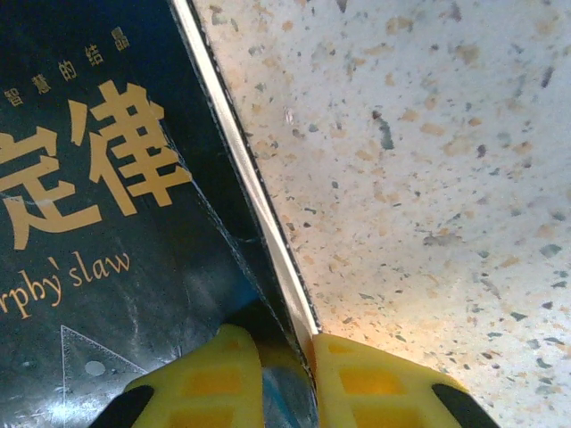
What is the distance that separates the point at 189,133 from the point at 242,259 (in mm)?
30

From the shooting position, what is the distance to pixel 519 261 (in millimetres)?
67

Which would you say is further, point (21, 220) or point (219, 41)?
point (21, 220)

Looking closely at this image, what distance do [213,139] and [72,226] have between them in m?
0.05

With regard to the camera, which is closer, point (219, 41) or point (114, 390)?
point (219, 41)

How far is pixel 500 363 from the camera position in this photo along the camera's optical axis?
0.258ft

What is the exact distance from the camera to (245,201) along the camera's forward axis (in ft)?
0.25

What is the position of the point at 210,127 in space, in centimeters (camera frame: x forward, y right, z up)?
(7.3, -1.6, 1.9)

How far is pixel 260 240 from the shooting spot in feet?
0.26

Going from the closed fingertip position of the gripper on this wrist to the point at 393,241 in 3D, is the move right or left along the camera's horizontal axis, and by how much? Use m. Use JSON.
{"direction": "right", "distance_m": 0.022}

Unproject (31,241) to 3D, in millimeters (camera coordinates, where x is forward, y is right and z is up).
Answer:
(98, -72, -7)

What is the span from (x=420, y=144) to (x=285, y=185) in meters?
0.03

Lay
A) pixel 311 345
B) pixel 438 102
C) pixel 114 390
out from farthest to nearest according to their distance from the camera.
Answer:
pixel 114 390 > pixel 311 345 > pixel 438 102

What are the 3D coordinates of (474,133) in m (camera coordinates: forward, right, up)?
(0.060, 0.033, 0.015)

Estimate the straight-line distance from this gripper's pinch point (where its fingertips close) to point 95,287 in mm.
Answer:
58

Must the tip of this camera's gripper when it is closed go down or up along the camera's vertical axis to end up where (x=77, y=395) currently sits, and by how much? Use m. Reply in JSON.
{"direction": "down", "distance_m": 0.029}

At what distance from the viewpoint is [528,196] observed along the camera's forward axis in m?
0.06

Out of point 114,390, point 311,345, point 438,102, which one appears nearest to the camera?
point 438,102

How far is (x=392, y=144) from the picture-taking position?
0.219 ft

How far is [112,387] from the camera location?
0.380 ft

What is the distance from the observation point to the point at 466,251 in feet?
0.23

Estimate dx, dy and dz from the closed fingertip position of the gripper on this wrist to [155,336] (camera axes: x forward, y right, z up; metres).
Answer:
(0.006, -0.039, 0.001)

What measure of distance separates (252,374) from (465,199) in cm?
5.3

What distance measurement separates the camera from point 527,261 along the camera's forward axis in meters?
0.07

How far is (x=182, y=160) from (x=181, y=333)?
4.9cm

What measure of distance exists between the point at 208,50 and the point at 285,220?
0.134 ft
